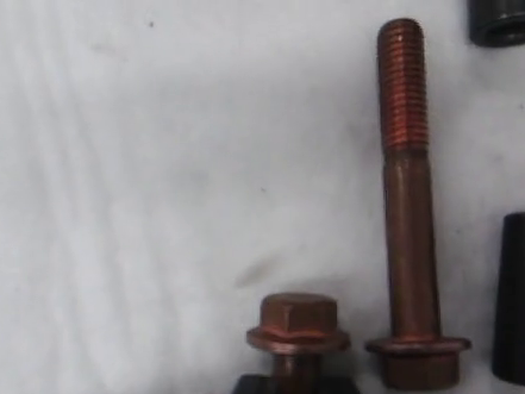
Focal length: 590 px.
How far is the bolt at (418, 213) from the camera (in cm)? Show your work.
Real span ≈ 7.1 cm
Endpoints: (418, 24), (418, 389)
Span in pixels = 389 − 24 = 365 px
Distance = focal length × real span / span in pixels = 590 × 7.1 / 365 = 11.5 cm
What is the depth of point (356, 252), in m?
0.12
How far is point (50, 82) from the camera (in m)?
0.12
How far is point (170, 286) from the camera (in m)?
0.12
